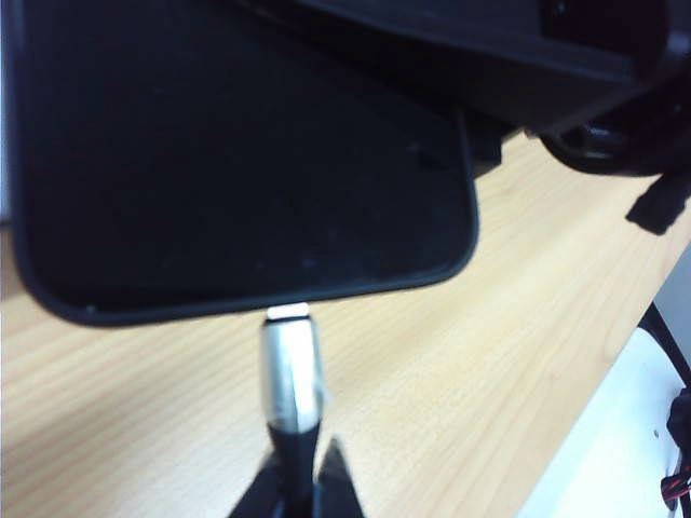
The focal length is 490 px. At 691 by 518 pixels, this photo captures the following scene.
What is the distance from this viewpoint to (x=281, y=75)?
9.0cm

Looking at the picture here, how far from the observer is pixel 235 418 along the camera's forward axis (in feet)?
0.56

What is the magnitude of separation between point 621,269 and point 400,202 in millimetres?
354

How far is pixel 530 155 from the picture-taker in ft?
1.19

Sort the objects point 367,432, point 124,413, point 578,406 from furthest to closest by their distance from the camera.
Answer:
point 578,406, point 367,432, point 124,413

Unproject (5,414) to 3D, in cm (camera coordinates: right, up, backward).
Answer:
(-9.5, -4.2, -13.3)

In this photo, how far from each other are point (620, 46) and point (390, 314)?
0.16 m

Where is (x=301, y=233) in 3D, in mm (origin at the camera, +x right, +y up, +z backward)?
(-9, 5, -87)

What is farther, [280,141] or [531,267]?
[531,267]

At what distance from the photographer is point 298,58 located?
0.09 meters

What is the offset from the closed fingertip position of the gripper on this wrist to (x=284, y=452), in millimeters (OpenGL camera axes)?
(-3, 5, 12)

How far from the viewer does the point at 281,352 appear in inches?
3.32

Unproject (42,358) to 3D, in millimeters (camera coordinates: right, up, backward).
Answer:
(-90, -28, -142)

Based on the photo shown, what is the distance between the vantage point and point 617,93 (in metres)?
0.09

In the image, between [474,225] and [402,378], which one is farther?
[402,378]

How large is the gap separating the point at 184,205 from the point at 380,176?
0.04 m

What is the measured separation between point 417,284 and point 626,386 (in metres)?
0.30

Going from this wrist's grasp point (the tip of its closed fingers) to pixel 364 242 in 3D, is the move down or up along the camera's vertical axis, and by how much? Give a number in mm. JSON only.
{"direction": "up", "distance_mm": 41}

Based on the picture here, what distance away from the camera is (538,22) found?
0.10 meters

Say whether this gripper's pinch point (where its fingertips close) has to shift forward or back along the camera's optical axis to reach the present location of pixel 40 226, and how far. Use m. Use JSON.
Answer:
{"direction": "back", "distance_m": 0.023}

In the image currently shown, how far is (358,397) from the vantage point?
20.2cm

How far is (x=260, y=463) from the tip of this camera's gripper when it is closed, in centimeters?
8.4

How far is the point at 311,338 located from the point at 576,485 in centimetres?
24.3

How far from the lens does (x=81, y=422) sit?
14.3 cm

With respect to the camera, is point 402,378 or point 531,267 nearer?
point 402,378

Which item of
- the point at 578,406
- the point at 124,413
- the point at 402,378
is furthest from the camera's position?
the point at 578,406

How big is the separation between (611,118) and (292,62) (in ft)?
0.24
